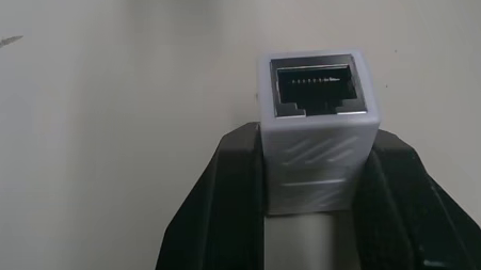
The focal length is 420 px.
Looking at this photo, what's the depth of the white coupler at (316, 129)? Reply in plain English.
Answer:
The white coupler at (316, 129) appears at a camera distance of 0.074 m.
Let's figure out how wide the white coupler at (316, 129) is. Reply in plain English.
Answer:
The real width of the white coupler at (316, 129) is roughly 0.020 m.
